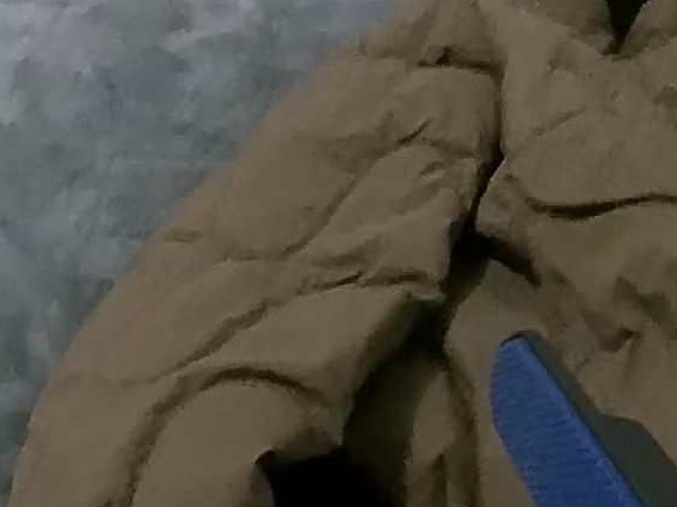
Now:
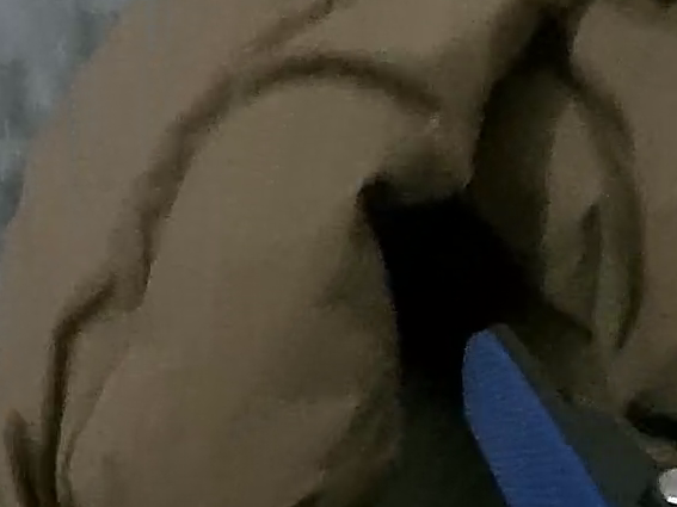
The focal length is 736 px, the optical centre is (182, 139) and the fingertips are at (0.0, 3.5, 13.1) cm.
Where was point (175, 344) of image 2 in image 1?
out of view
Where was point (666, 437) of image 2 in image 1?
out of view
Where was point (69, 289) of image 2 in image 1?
[81, 506]
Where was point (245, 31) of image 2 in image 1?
[202, 326]
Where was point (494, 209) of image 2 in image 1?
[368, 454]
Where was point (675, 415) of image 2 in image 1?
out of view
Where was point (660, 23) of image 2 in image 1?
[525, 305]
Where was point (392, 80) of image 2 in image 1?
[292, 382]
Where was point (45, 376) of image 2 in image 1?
out of view
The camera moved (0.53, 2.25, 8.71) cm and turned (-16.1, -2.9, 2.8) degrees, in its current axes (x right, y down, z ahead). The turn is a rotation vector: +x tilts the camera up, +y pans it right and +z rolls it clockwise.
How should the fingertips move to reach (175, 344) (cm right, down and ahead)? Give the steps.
In image 1: out of view, so can't triangulate
Depth by eye: about 13.5 cm
Right of the camera = (x - centre x) * depth / focal length = (175 - 182) * 13.5 / 736 = -0.1 cm
Down from the camera = (y - centre y) * depth / focal length = (344 - 139) * 13.5 / 736 = 3.8 cm
Offset = (right, down, depth) - fingertips = (-0.1, 3.8, 13.5) - (0.0, 3.5, 13.1) = (-0.1, 0.3, 0.4) cm
If I closed now, would that point be between the fingertips? yes
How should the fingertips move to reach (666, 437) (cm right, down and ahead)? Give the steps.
In image 1: out of view, so can't triangulate
Depth by eye: about 14.8 cm
Right of the camera: about 12.5 cm
Down from the camera: about 7.7 cm
Offset = (right, down, depth) - fingertips = (12.5, 7.7, 14.8) - (0.0, 3.5, 13.1) = (12.5, 4.2, 1.7) cm
If I closed now, would that point be between the fingertips? no
